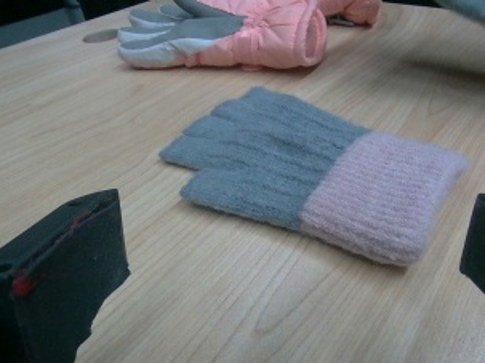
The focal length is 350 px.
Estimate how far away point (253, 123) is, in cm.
22.1
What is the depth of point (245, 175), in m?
0.18
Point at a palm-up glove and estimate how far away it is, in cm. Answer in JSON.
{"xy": [252, 32], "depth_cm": 28.4}
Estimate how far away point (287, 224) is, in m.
0.16
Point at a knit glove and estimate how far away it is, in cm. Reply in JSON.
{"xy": [349, 184], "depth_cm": 16.3}
